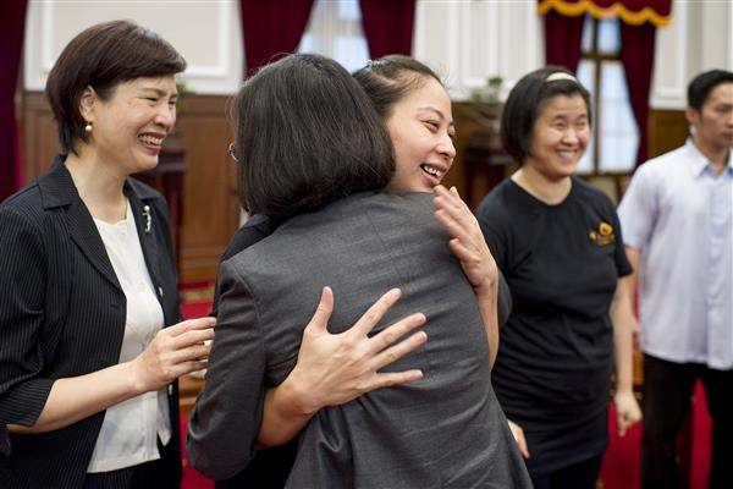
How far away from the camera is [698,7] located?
396 inches

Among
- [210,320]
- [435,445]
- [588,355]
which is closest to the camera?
[435,445]

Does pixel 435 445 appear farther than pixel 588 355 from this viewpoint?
No

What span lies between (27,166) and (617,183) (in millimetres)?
6483

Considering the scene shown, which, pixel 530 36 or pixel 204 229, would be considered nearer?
pixel 204 229

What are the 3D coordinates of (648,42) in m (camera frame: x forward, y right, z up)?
(9.73, 3.39, 2.43)

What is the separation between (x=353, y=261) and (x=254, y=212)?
0.21 meters

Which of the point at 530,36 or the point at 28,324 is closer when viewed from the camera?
the point at 28,324

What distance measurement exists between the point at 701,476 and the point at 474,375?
2730mm

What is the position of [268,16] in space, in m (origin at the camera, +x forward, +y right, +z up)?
(7.18, -0.87, 2.02)

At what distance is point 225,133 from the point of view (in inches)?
282

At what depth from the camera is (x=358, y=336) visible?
3.75 feet

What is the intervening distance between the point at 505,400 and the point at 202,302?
14.6 ft

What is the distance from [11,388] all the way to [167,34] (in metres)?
5.79

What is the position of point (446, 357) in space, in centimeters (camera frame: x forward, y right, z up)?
(120, 12, -17)

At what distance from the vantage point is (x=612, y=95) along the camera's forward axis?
9.92 meters

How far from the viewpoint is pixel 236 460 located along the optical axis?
120 cm

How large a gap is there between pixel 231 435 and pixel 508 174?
763 cm

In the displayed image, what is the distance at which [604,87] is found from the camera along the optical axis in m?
9.82

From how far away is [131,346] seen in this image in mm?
1653

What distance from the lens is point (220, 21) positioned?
7.02 metres

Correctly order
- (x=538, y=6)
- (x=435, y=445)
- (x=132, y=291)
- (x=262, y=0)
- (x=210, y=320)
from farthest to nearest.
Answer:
(x=538, y=6), (x=262, y=0), (x=132, y=291), (x=210, y=320), (x=435, y=445)

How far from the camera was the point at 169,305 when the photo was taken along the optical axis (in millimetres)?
1787
